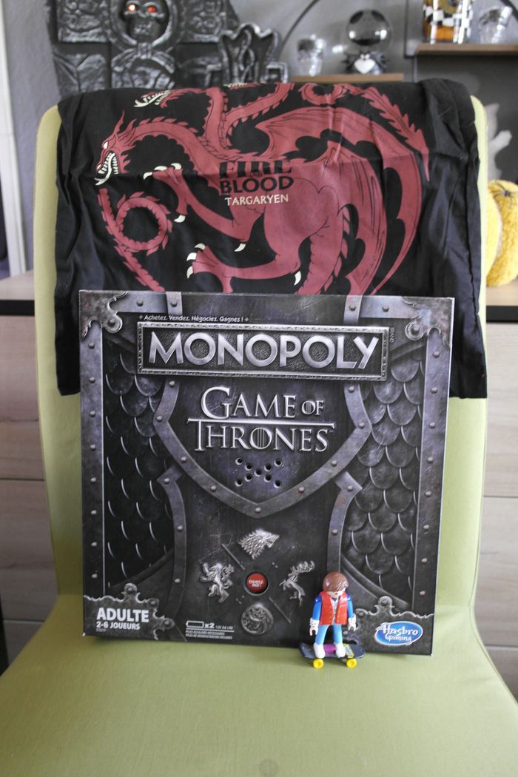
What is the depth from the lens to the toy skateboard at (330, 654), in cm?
54.1
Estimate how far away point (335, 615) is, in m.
0.524
